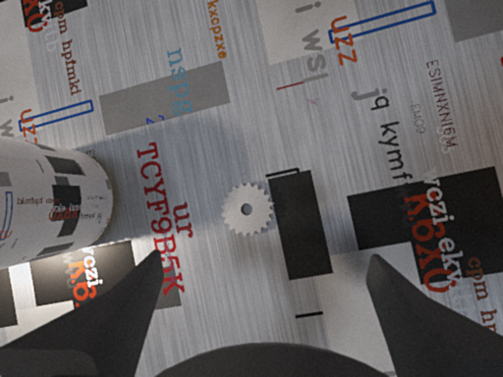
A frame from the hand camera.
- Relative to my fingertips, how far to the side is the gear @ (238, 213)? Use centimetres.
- left: 1.6 cm
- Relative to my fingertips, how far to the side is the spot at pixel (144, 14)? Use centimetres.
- left: 8.5 cm
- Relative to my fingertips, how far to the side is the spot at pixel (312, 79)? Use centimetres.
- right: 3.2 cm
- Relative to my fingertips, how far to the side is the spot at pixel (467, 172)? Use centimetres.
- right: 12.2 cm
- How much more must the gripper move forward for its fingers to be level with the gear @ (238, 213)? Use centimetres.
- ~6.4 cm
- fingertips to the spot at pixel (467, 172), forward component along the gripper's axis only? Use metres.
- ~0.065 m
